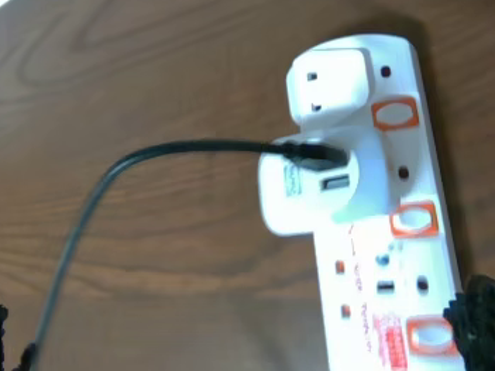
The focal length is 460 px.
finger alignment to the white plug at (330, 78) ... Right by 0.064 m, up by 0.009 m.
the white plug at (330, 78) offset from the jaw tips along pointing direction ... 0.176 m.
